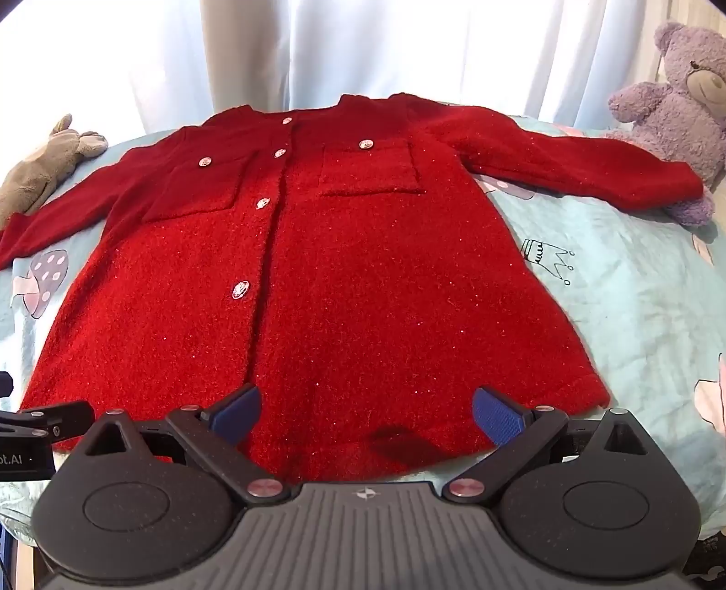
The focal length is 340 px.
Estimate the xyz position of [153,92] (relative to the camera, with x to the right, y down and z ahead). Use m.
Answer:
(-0.417, -0.408, 0.493)

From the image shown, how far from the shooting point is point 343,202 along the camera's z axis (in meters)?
0.324

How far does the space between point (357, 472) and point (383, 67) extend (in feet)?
2.057

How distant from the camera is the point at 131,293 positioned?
26.8 centimetres

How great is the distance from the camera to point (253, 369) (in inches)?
8.64

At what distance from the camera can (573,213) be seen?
32.7cm

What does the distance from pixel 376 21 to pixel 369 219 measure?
1.401ft

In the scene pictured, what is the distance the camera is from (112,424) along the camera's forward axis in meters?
0.070

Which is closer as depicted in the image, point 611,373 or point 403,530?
point 403,530

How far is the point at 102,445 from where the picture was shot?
0.211 feet

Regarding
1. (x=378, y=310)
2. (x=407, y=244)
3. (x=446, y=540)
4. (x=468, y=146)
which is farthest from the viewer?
(x=468, y=146)

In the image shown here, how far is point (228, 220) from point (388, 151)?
0.203 m

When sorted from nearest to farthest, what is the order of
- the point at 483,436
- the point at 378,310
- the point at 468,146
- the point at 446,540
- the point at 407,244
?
the point at 446,540, the point at 483,436, the point at 378,310, the point at 407,244, the point at 468,146

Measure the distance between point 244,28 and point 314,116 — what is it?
23.5 centimetres

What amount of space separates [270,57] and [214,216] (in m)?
0.387

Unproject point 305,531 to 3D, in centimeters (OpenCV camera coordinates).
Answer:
(-0.9, 3.8, 4.4)

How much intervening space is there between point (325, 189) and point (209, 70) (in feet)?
1.321

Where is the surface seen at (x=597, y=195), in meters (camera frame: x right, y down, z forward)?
(0.286, -0.126, 0.333)

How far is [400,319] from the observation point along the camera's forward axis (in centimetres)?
24.0

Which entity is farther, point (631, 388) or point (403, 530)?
point (631, 388)

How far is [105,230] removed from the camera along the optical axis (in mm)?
322

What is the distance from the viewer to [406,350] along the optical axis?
225mm

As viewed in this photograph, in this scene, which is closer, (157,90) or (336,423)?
(336,423)
